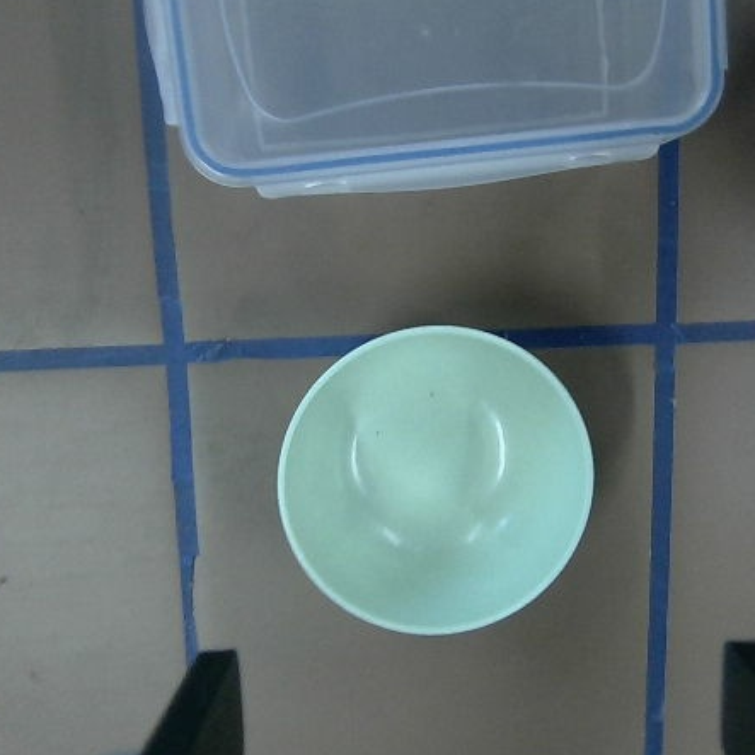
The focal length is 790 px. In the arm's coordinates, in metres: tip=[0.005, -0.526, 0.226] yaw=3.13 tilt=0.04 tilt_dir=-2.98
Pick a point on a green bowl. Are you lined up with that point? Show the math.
Green bowl: pixel (435, 476)
Where the gripper would land: (424, 446)
Offset right in the picture: about 0.006 m
Offset up in the picture: about -0.016 m
Picture right, in the arm's axes = (cos(yaw), sin(yaw)) = (cos(3.13), sin(3.13)) = (-1.000, 0.012)
Picture up, in the arm's axes = (-sin(yaw), cos(yaw)) = (-0.012, -1.000)
Move = offset right * picture right + offset up * picture up = 0.006 * (-1.000, 0.012) + (-0.016) * (-0.012, -1.000) = (-0.006, 0.016) m
Target = tip + move = (0.005, -0.526) + (-0.006, 0.016) = (-0.001, -0.510) m
Distance to move = sqrt((-0.006)^2 + 0.016^2) = 0.017 m
Lined up (within 0.02 m)? 0.017 < 0.02, so yes
